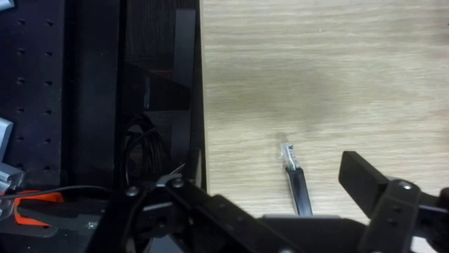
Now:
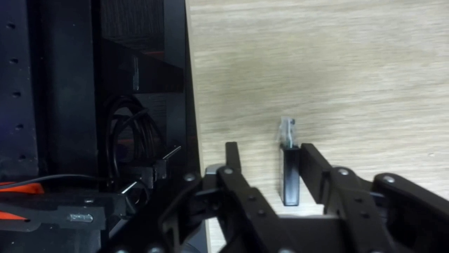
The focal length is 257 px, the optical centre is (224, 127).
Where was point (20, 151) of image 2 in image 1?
[45, 163]
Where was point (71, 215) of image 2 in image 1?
[89, 223]
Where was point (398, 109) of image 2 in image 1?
[384, 140]
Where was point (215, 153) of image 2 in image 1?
[220, 172]
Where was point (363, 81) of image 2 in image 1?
[353, 115]
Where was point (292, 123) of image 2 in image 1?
[290, 148]
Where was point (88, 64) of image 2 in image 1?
[112, 88]
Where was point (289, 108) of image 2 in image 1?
[288, 135]
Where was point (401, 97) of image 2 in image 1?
[387, 130]
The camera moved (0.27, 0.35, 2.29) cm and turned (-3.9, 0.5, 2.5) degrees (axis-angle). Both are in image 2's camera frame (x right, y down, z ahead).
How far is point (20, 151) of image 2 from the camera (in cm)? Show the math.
In image 1: (45, 163)
Lens distortion: small
Without the rotation = (45, 163) rotated by (3.9, -0.5, -2.5) degrees = (45, 153)
Disparity in x = 45 - 20 = 25 px
Pixels from centre = 45 - 224 = -179 px
Depth = (focal length * move right - pixels from centre * move ahead) / disparity = (257 * 0.27 - (-179) * 2.29) / 25 = (69.39 - (-409.91)) / 25 = 479.3 / 25 = 19.2 cm
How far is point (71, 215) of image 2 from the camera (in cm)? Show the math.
In image 1: (89, 223)
Lens distortion: small
Without the rotation = (89, 223) rotated by (3.9, -0.5, -2.5) degrees = (93, 210)
Disparity in x = 93 - 71 = 22 px
Pixels from centre = 93 - 224 = -131 px
Depth = (focal length * move right - pixels from centre * move ahead) / disparity = (257 * 0.27 - (-131) * 2.29) / 22 = (69.39 - (-299.99)) / 22 = 369.38 / 22 = 16.8 cm
